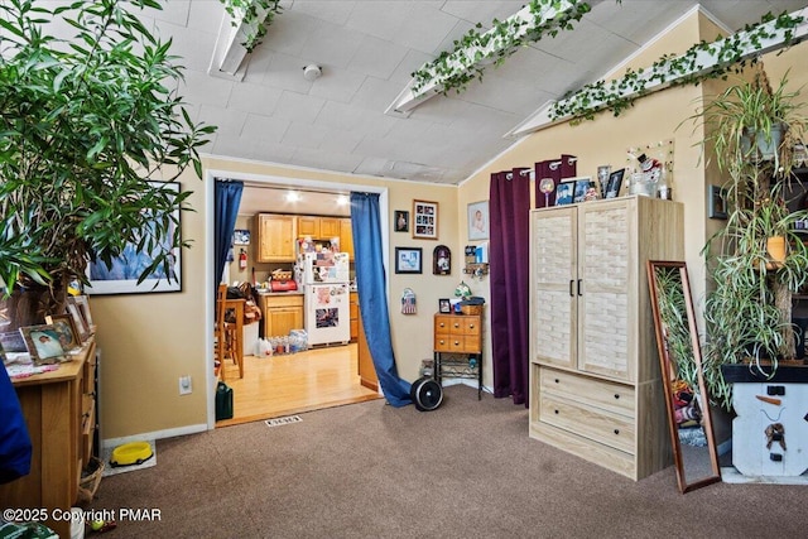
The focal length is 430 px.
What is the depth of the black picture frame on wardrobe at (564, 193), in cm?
305.3
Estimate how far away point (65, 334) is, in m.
1.862
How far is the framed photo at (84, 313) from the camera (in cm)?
247.0
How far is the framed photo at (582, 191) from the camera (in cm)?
298.0
